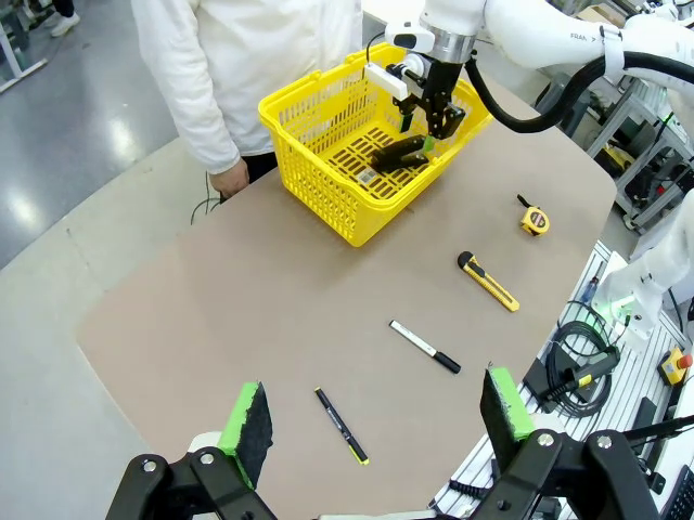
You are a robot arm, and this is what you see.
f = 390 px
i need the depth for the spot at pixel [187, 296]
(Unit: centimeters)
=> 59.3 cm
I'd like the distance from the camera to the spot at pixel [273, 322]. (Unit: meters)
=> 0.598 m
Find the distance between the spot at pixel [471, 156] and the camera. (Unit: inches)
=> 32.5 in
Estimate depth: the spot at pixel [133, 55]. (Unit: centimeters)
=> 207.2 cm
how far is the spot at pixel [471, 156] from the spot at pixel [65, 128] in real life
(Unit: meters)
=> 2.148 m
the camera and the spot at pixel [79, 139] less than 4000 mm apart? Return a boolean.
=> true
